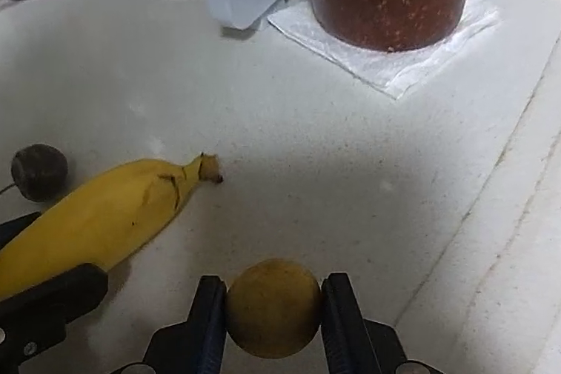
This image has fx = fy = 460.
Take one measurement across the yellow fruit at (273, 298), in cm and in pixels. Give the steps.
Actual span ≈ 2.6 cm
Opposite edges: (273, 259), (273, 358)
Span in pixels = 358 − 259 = 99 px
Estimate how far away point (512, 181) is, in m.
0.169
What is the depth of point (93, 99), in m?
0.241
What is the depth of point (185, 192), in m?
0.172
